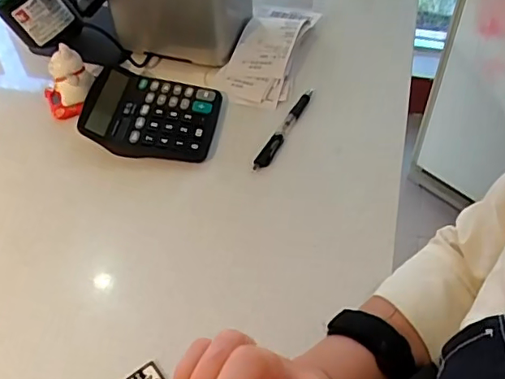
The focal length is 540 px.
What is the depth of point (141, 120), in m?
0.605
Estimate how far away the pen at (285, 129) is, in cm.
62.8
